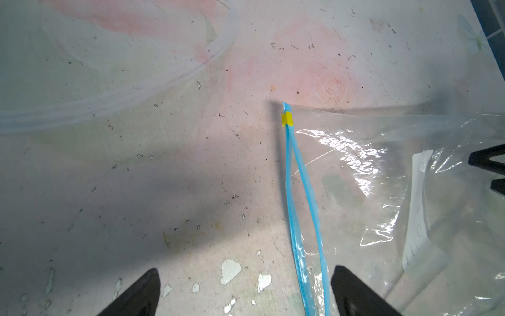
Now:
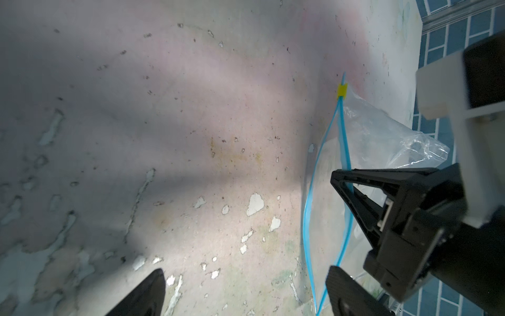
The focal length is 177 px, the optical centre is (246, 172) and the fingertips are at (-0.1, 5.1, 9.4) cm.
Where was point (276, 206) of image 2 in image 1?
[258, 262]
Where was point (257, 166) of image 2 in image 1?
[219, 233]
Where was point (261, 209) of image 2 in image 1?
[239, 272]
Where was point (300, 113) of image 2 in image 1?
[258, 158]
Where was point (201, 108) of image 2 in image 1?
[146, 214]
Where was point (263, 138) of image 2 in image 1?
[218, 206]
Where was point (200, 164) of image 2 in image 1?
[158, 258]
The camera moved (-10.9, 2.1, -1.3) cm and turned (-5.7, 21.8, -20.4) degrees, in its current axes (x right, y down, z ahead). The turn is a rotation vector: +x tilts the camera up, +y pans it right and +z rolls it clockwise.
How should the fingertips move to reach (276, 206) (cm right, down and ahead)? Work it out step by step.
Same point in image 1: (258, 262)
Lens distortion: small
Without the rotation = (258, 262) rotated by (5.7, -21.8, 20.4) degrees = (160, 234)
Shift in x = 160 - 276 = -116 px
Pixels from centre = 160 - 246 = -86 px
Depth = (focal length * move right - pixels from centre * move ahead) / shift = (177 * (-10.9) - (-86) * (-1.3)) / (-116) = (-1929.3 - 111.8) / (-116) = -2041.1 / (-116) = 17.6 cm
Right of the camera: about 3.0 cm
Down from the camera: about 3.1 cm
Offset = (right, down, depth) - fingertips = (3.0, 3.1, 17.6) - (-0.1, 5.1, 9.4) = (3.1, -2.0, 8.2) cm
Is that point where the fingertips would close? no
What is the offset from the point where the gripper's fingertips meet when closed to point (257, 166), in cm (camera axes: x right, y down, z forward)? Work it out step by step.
Same point in image 1: (219, 233)
Lens distortion: small
Without the rotation = (219, 233) rotated by (5.7, -21.8, 20.4) degrees = (125, 195)
Shift in x = 125 - 257 = -132 px
Pixels from centre = 125 - 246 = -121 px
Depth = (focal length * move right - pixels from centre * move ahead) / shift = (177 * (-10.9) - (-121) * (-1.3)) / (-132) = (-1929.3 - 157.3) / (-132) = -2086.6 / (-132) = 15.8 cm
Right of the camera = (x - centre x) * depth / focal length = (257 - 246) * 15.8 / 177 = 1.0 cm
Down from the camera = (y - centre y) * depth / focal length = (166 - 172) * 15.8 / 177 = -0.5 cm
Offset = (right, down, depth) - fingertips = (1.0, -0.5, 15.8) - (-0.1, 5.1, 9.4) = (1.1, -5.6, 6.4) cm
Is that point where the fingertips would close? no
